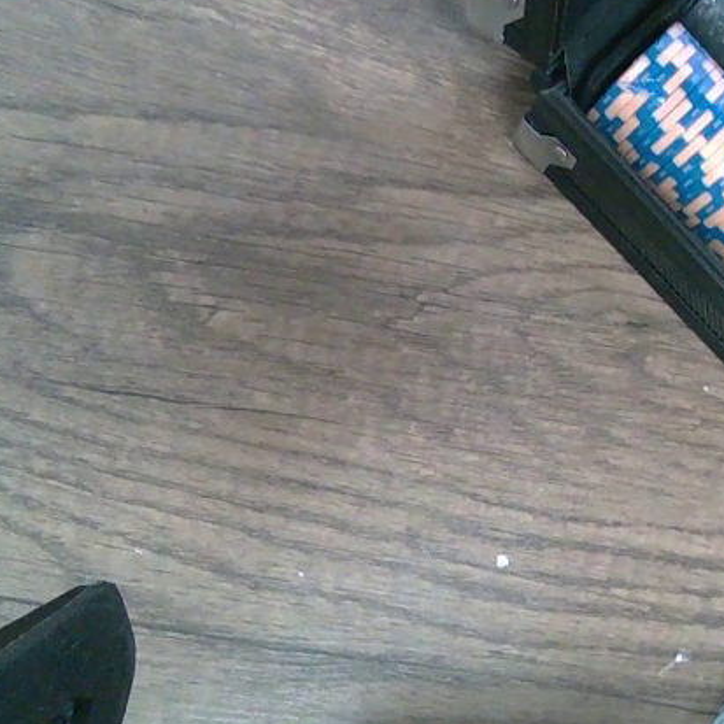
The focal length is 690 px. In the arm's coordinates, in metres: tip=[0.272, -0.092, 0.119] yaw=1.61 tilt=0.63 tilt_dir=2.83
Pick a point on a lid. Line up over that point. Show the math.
Lid: at (579, 7)
Where the gripper would land: (358, 547)
Offset right in the picture ≈ 0.055 m
Offset up in the picture ≈ 0.147 m
Picture right, in the arm's axes = (cos(yaw), sin(yaw)) = (cos(1.61), sin(1.61)) = (-0.039, 0.999)
Picture up, in the arm's axes = (-sin(yaw), cos(yaw)) = (-0.999, -0.039)
Move = offset right × picture right + offset up × picture up = 0.055 × (-0.039, 0.999) + 0.147 × (-0.999, -0.039) = (-0.149, 0.049) m
New position = tip + move = (0.272, -0.092) + (-0.149, 0.049) = (0.123, -0.043) m
Length of the move = √((-0.149)² + 0.049²) = 0.157 m
Lined up before moving (within 0.02 m)? 0.157 ≥ 0.02, so no
